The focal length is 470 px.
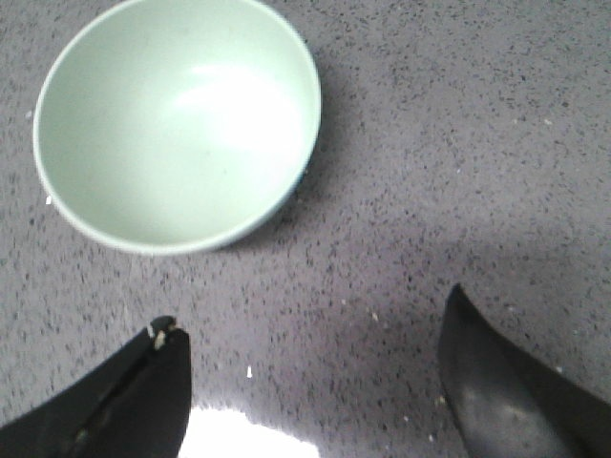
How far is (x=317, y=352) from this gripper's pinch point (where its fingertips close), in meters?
0.12

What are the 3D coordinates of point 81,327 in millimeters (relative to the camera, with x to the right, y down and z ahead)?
(-119, 57, 247)

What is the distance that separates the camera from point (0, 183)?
10.95 inches

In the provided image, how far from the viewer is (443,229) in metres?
0.25

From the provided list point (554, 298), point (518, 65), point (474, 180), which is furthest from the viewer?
point (518, 65)

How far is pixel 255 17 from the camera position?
23.2 cm

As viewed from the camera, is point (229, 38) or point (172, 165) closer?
point (229, 38)

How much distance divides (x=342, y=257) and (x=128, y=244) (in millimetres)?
106

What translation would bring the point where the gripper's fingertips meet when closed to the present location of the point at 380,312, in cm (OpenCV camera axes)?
(3.5, 1.5, 11.9)

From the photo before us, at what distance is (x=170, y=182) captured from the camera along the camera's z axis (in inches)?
10.62

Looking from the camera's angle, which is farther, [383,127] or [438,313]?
[383,127]

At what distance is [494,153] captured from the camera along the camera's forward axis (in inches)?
10.17

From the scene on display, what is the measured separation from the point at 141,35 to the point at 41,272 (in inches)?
5.48

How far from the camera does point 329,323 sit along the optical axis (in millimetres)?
237

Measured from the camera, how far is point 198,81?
27.7 cm

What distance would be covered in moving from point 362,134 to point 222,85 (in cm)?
8.7

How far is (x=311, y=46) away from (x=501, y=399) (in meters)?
0.25

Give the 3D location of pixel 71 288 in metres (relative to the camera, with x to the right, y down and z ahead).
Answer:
(-0.128, 0.038, 0.255)

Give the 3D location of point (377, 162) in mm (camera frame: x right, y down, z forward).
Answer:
(38, -32, 262)

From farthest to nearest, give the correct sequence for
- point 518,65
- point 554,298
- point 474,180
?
point 518,65 → point 474,180 → point 554,298

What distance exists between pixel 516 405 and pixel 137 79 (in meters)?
0.26

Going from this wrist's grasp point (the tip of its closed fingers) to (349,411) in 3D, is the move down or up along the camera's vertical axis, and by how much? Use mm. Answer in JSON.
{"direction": "down", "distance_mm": 60}

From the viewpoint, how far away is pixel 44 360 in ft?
0.80

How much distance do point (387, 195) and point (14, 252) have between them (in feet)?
0.69

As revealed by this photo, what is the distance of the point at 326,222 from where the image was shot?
25.4 centimetres

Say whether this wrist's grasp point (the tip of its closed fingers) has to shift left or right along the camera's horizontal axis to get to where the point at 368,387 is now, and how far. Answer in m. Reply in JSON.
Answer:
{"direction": "right", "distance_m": 0.028}
